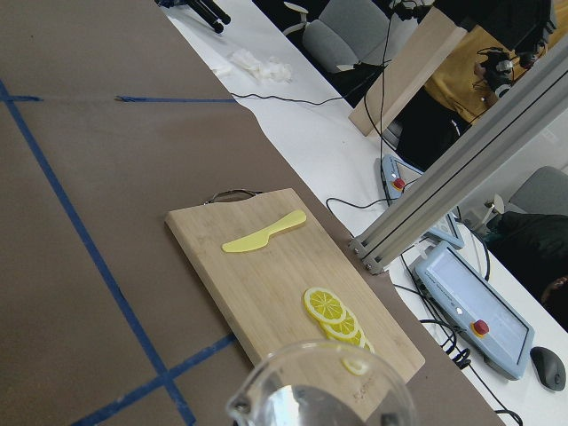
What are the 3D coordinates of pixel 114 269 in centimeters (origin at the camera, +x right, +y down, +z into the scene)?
(-18.1, 6.2, 43.7)

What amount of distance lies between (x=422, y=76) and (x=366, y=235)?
0.76 m

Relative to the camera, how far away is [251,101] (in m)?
1.07

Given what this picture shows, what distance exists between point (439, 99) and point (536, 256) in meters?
0.73

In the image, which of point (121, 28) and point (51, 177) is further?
point (121, 28)

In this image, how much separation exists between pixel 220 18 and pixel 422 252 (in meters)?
0.87

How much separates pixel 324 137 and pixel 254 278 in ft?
2.39

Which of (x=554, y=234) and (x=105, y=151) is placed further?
(x=554, y=234)

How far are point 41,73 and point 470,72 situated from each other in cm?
136.8

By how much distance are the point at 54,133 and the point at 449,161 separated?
0.51 m

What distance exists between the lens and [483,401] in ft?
1.98

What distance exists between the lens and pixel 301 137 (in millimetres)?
1083

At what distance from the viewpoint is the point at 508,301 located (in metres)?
1.05

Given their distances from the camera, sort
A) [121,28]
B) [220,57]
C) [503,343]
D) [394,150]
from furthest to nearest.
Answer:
[394,150]
[220,57]
[503,343]
[121,28]

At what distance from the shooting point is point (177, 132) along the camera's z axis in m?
0.65

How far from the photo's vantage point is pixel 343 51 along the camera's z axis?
232.9cm

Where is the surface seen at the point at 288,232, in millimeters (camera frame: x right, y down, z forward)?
(6, 30, 598)

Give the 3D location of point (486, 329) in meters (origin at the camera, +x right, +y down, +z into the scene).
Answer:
(0.410, 0.240, 0.832)

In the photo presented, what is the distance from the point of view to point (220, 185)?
0.62 metres

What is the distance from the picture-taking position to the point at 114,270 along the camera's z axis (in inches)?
17.17

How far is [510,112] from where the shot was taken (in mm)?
490

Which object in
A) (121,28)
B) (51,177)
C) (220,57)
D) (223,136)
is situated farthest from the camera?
(220,57)

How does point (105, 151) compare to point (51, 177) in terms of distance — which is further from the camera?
point (105, 151)
